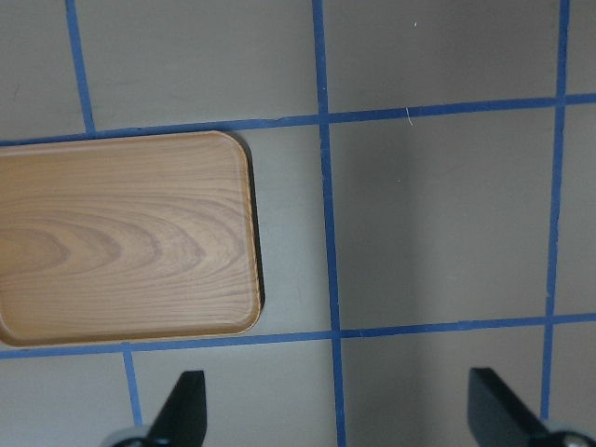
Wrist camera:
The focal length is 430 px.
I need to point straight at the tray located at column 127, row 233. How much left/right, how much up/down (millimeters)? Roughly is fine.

Just 202 mm left and 16 mm up.

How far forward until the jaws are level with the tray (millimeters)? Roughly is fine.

Still 312 mm.

